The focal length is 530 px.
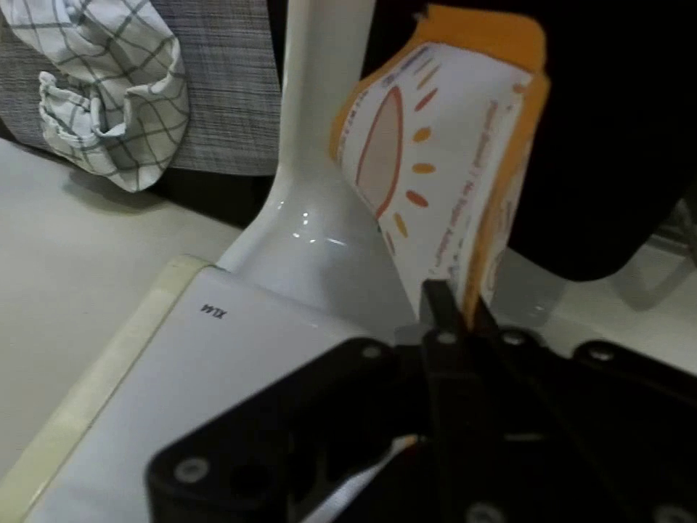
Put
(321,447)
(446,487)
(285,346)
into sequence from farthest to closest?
(285,346), (321,447), (446,487)

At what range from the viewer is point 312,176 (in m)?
0.384

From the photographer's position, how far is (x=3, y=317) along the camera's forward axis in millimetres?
565

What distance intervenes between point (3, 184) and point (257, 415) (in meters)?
0.743

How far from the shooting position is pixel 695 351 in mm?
346

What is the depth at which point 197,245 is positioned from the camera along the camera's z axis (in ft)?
2.100

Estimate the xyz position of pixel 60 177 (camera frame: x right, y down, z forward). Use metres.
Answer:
(-0.379, -0.110, 0.704)

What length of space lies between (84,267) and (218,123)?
8.84 inches

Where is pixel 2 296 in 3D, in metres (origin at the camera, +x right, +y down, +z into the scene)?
(-0.376, 0.037, 0.582)

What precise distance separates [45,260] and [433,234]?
58.0 cm

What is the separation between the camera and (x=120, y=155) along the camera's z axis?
0.648m

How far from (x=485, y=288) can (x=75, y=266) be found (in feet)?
1.902

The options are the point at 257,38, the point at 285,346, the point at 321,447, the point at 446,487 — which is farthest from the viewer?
the point at 257,38

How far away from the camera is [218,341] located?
0.267 metres

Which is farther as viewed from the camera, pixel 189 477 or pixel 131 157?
pixel 131 157

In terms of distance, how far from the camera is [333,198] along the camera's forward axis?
388mm

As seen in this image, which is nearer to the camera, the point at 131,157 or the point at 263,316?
the point at 263,316

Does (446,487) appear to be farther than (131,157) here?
No

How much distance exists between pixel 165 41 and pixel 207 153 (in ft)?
0.437

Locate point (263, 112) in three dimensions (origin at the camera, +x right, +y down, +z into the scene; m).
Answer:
(-0.093, -0.164, 0.589)

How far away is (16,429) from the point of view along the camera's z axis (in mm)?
489

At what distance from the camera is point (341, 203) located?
388mm

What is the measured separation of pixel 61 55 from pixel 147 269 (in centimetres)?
25.4
